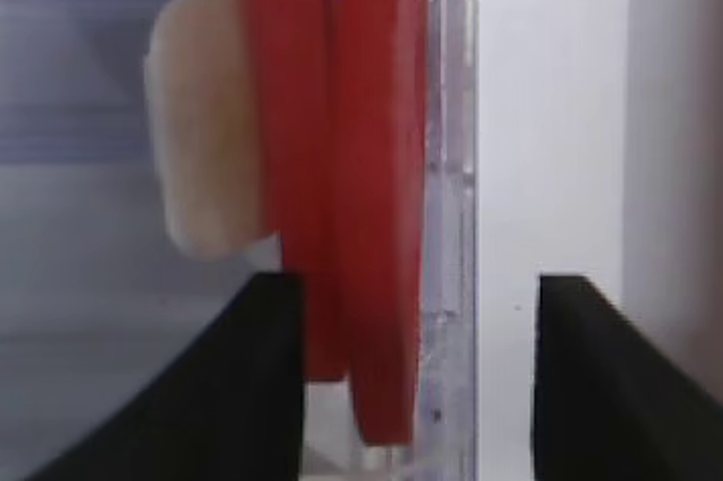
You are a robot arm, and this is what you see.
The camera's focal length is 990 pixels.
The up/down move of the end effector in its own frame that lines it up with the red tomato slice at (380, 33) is 3.8 centimeters up.
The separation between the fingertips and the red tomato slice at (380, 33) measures 3.9 centimeters.
